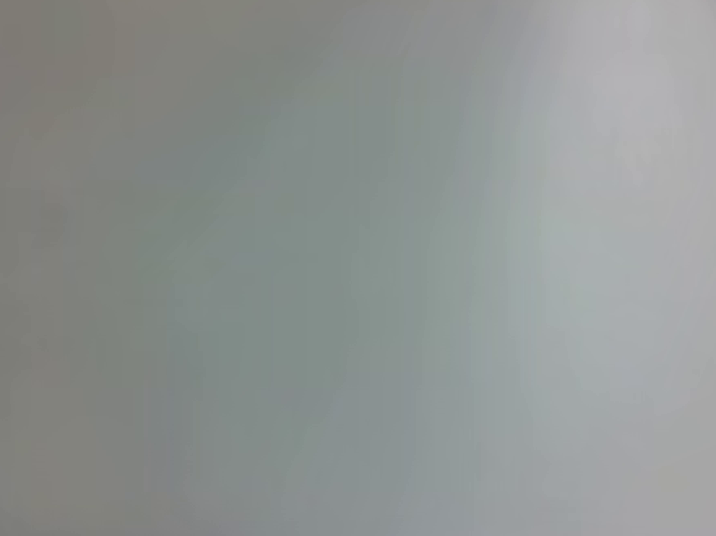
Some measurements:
### Estimate the true distance between the surface at x=146, y=363 and the surface at x=468, y=358.
A) 0.182 metres
B) 0.282 metres
C) 0.076 metres
D) 0.118 metres
D) 0.118 metres

### What's the range from the camera to the surface at x=494, y=351?
A) 0.132 metres
B) 0.080 metres
C) 0.218 metres
D) 0.358 metres
D) 0.358 metres

### What's the depth to the surface at x=645, y=319?
A) 0.607 metres
B) 1.011 metres
C) 0.219 metres
D) 0.364 metres
D) 0.364 metres

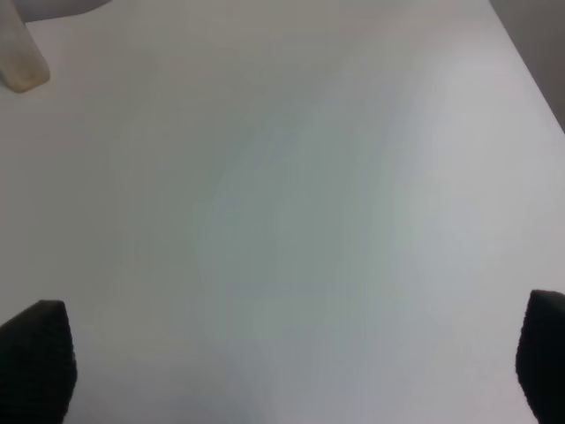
### Estimate the true distance between the surface at x=297, y=147 and the surface at x=249, y=163.
A) 0.024 metres
B) 0.013 metres
C) 0.077 metres
D) 0.043 metres
D) 0.043 metres

### What's the range from the camera to the surface at x=56, y=375?
A) 0.056 metres
B) 0.111 metres
C) 0.223 metres
D) 0.446 metres
B) 0.111 metres

### What's the depth to the surface at x=485, y=286?
A) 0.655 metres
B) 0.344 metres
C) 0.181 metres
B) 0.344 metres

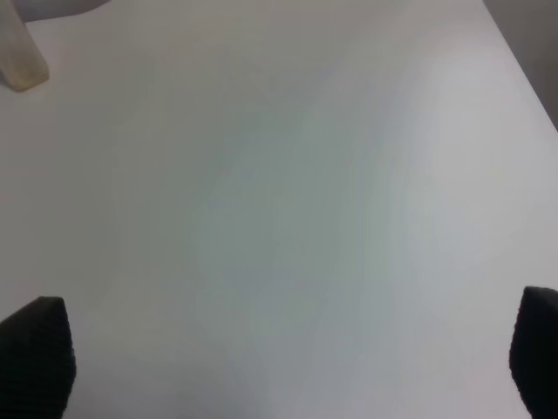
### Estimate the true distance between the surface at x=454, y=388 and the surface at x=453, y=177.
A) 0.281 metres
B) 0.827 metres
C) 0.482 metres
D) 0.164 metres
D) 0.164 metres

### What's the range from the camera to the surface at x=405, y=16?
A) 0.119 metres
B) 0.056 metres
C) 0.540 metres
D) 0.253 metres
C) 0.540 metres

### What's the depth to the surface at x=453, y=177?
A) 0.402 metres
B) 0.189 metres
A) 0.402 metres

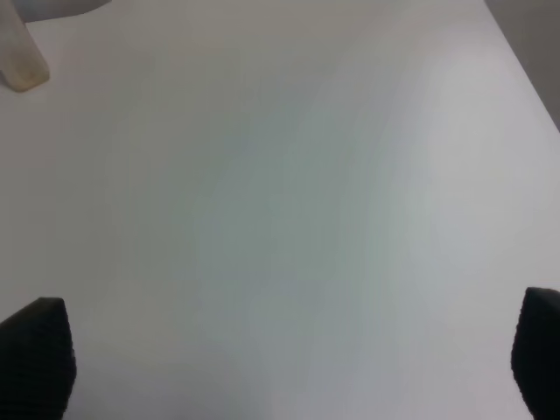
### Estimate the true distance between the surface at x=241, y=203 and the surface at x=289, y=344.
A) 0.121 metres
B) 0.664 metres
C) 0.376 metres
D) 0.213 metres
A) 0.121 metres

### What's the range from the camera to the surface at x=253, y=134?
A) 0.067 metres
B) 0.238 metres
C) 0.126 metres
D) 0.449 metres
D) 0.449 metres

### What's the depth to the surface at x=107, y=376?
A) 0.325 metres
B) 0.516 metres
A) 0.325 metres

